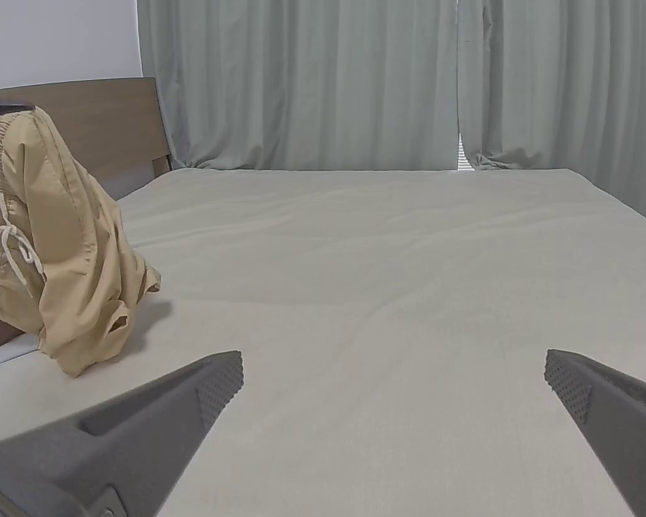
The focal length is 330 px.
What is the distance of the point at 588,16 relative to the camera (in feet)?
2.675

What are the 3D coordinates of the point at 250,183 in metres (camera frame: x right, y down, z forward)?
(-0.301, -0.293, 1.323)

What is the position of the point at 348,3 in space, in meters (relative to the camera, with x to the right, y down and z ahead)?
(0.061, -1.013, 1.075)

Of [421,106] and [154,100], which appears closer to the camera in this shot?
[421,106]

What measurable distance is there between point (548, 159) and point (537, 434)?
133.4 centimetres

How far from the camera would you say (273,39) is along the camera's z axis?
1.248m

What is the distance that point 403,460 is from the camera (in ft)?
1.090

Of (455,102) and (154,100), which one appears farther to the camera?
(154,100)

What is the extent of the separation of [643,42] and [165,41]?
7.330ft

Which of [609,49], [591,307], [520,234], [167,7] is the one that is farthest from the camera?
[167,7]

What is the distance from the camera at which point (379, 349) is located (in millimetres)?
482

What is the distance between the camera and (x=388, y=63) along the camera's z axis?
1.170 metres

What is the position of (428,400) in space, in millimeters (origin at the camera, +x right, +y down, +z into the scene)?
(125, 182, 393)

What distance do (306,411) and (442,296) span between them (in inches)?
12.16

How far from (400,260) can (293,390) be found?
374 mm

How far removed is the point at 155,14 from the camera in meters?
1.234

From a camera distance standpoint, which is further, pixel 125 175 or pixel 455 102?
pixel 125 175

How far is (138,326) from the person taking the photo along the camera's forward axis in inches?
23.22

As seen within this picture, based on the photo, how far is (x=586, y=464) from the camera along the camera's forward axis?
0.260m

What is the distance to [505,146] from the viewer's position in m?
1.199

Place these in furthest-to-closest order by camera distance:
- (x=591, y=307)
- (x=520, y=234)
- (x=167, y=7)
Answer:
1. (x=167, y=7)
2. (x=520, y=234)
3. (x=591, y=307)

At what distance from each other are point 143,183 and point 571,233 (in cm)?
171.5

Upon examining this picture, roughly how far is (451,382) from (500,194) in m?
0.819
